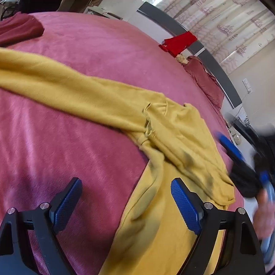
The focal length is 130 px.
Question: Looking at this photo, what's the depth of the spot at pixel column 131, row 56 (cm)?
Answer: 36.9 centimetres.

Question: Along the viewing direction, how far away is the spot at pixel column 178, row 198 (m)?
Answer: 0.090 metres.

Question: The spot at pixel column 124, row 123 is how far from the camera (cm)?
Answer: 16.8 centimetres.

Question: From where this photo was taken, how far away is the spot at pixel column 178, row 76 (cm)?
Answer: 69.3 centimetres.

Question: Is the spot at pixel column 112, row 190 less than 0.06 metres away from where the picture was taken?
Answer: No.

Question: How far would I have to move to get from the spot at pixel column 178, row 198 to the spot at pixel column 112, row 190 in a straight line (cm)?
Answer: 6.9 centimetres.

